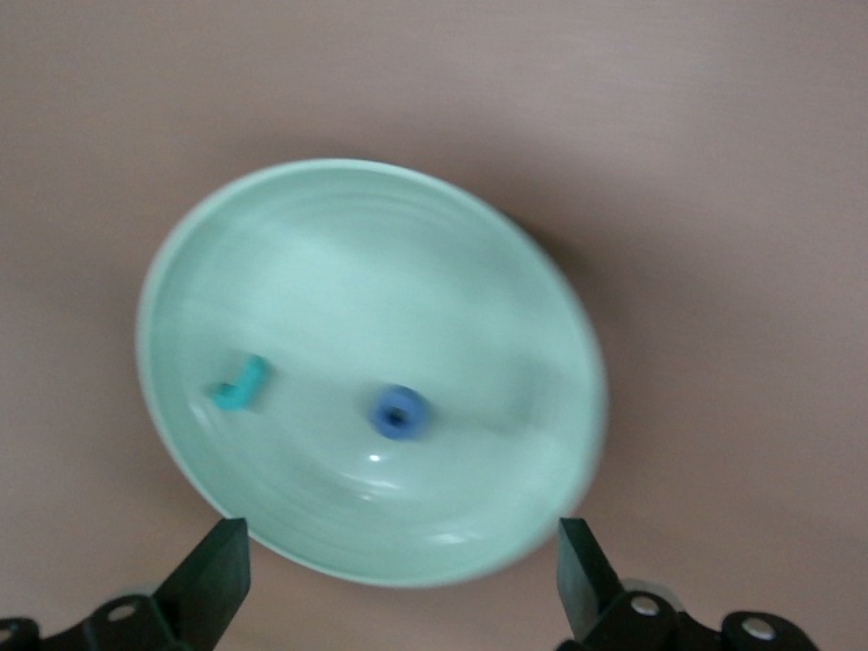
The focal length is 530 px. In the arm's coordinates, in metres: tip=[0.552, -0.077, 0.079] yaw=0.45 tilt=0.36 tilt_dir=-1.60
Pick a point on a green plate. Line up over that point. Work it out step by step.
Green plate: at (330, 285)
Where the gripper would land: (443, 402)
Error right in the picture: about -0.048 m
Error up in the picture: about 0.053 m
Picture right, in the arm's axes = (cos(yaw), sin(yaw)) = (cos(0.45), sin(0.45)) = (0.900, 0.435)
Picture up, in the arm's axes = (-sin(yaw), cos(yaw)) = (-0.435, 0.900)
Move = error right * picture right + error up * picture up = -0.048 * (0.900, 0.435) + 0.053 * (-0.435, 0.900) = (-0.066, 0.027) m
Goal = tip + move = (0.552, -0.077) + (-0.066, 0.027) = (0.486, -0.050) m
Distance to move = sqrt((-0.066)^2 + 0.027^2) = 0.071 m
Already lined up (within 0.02 m)? 0.071 >= 0.02, so no
